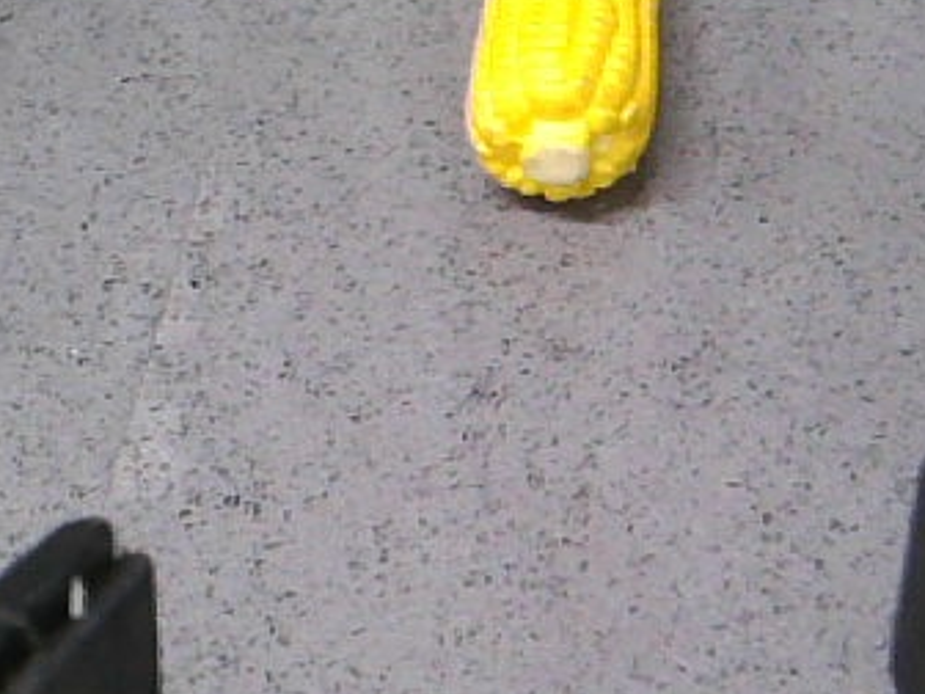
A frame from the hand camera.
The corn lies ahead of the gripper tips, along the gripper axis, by 238 millimetres.
